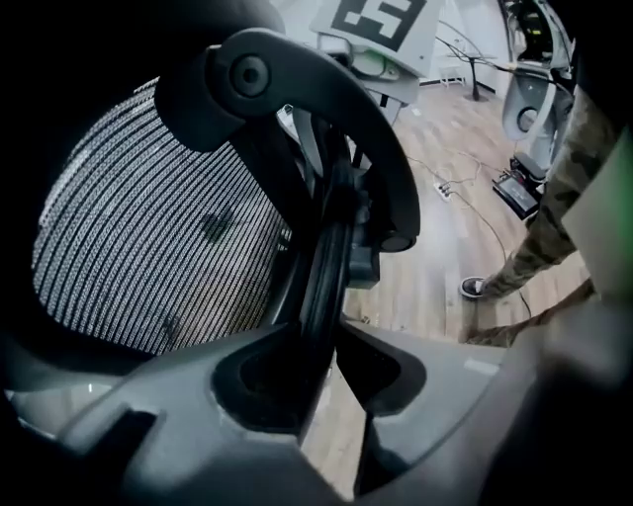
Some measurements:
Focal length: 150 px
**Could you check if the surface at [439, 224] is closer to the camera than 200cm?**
yes

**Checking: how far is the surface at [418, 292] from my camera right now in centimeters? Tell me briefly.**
The surface at [418, 292] lies at roughly 71.7cm from the camera.

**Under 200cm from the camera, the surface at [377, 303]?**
yes

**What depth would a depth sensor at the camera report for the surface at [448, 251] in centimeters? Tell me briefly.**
From the lens, the surface at [448, 251] is about 70.1cm away.

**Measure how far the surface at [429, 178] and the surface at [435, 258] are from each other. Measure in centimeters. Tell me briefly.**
The surface at [429, 178] and the surface at [435, 258] are 65.0cm apart.

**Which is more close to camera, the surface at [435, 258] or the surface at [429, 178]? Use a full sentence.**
Looking at the surface at [435, 258] and the surface at [429, 178], the camera sits closer to the surface at [435, 258].

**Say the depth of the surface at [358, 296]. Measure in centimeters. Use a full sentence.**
The camera sees the surface at [358, 296] at a depth of 87.9cm.

